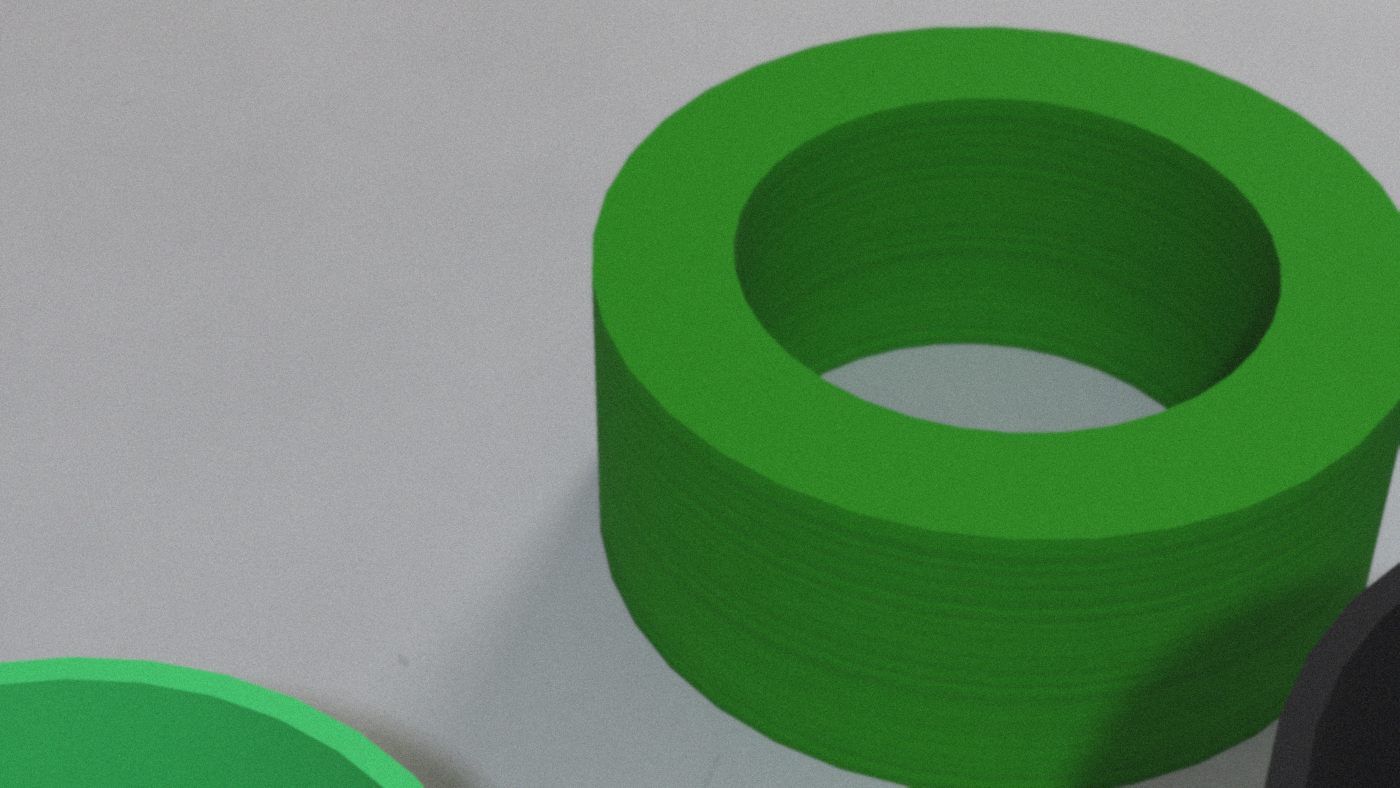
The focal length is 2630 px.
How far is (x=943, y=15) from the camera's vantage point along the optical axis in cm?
50.1

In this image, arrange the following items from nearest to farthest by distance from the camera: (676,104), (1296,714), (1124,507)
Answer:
(1296,714) → (1124,507) → (676,104)

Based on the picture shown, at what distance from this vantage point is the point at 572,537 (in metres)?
0.392

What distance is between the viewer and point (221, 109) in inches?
18.78

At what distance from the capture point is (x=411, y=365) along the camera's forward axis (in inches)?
16.63

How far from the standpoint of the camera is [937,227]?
41.1 centimetres

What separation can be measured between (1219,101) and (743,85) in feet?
0.235

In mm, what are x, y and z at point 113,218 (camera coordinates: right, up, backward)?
(-101, 30, -452)

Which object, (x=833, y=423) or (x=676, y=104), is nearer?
(x=833, y=423)

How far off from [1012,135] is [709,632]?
0.311 ft

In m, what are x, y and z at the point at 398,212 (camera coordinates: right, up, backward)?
(-0.052, 0.031, -0.454)

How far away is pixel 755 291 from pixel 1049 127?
0.051 metres

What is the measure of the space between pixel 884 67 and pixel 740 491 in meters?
0.093

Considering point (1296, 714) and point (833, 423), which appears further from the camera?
point (833, 423)

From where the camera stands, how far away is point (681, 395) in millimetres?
343

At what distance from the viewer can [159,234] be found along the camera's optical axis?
0.449 metres

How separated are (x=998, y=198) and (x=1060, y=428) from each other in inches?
1.47

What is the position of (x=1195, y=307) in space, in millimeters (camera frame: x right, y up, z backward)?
(75, 13, -398)

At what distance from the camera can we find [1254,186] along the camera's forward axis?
1.241ft

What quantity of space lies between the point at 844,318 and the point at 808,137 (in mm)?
39

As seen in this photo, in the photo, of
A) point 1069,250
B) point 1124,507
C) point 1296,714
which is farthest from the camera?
point 1069,250

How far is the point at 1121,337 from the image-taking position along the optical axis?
0.415m

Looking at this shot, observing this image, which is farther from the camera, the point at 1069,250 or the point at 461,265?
the point at 461,265
